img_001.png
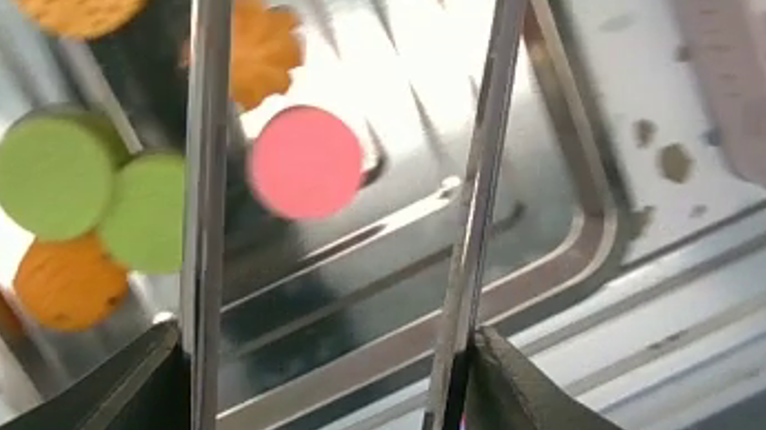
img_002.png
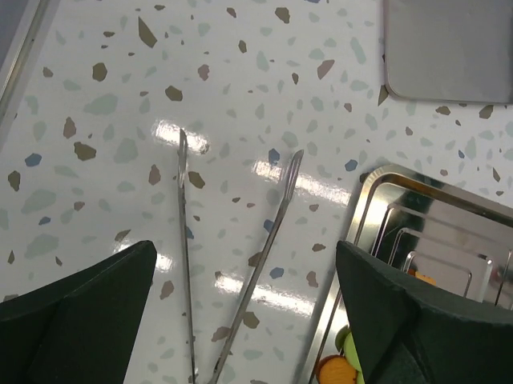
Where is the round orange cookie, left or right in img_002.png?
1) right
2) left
1
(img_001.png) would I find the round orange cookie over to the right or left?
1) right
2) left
2
